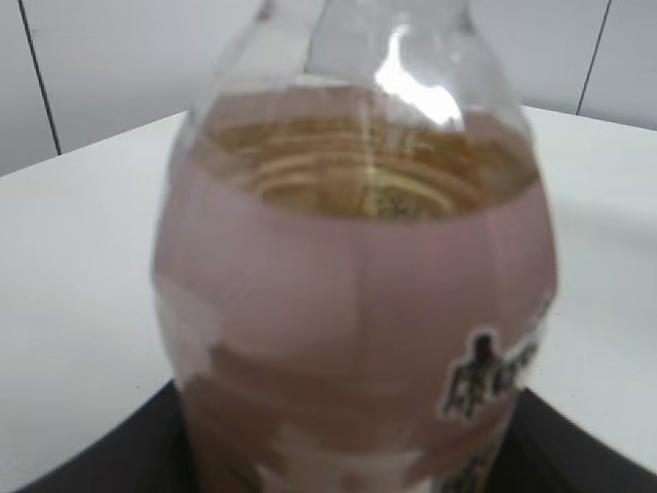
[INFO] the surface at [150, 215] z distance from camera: 36 centimetres.
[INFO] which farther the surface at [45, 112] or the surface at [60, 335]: The surface at [45, 112].
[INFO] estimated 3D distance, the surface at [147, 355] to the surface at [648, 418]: 23 centimetres.
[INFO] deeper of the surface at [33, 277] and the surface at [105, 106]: The surface at [105, 106].
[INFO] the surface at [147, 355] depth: 25 centimetres.
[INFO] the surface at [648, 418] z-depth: 22 centimetres.
